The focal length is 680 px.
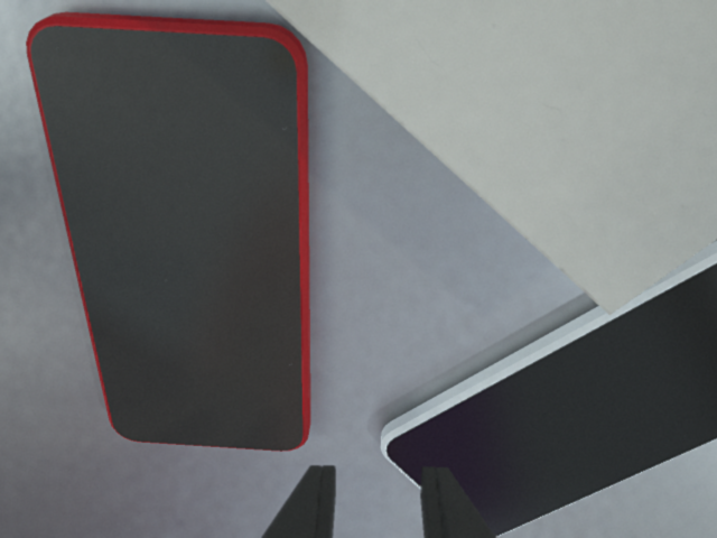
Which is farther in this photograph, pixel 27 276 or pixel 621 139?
pixel 27 276

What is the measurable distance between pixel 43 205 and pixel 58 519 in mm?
150

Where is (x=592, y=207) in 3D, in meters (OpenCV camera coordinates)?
(0.048, -0.013, 0.138)

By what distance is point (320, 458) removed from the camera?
0.846 ft

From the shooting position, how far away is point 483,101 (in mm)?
128

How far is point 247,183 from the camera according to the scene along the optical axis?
19.0 cm

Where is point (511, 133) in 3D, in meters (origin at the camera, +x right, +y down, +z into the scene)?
(0.030, -0.026, 0.131)

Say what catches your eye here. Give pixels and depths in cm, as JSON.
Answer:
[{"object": "phone", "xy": [185, 219], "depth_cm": 19.7}]

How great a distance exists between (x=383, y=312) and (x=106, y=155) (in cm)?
9.5

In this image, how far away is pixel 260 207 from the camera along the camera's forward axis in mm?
194

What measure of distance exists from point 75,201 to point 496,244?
12.4 centimetres

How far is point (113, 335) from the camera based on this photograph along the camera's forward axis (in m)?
0.222

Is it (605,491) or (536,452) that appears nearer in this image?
(536,452)

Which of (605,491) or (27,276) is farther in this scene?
(605,491)

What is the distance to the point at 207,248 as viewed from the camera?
202 millimetres

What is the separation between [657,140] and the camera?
130 mm

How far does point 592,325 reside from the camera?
0.209 m

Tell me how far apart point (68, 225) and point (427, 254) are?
0.349ft
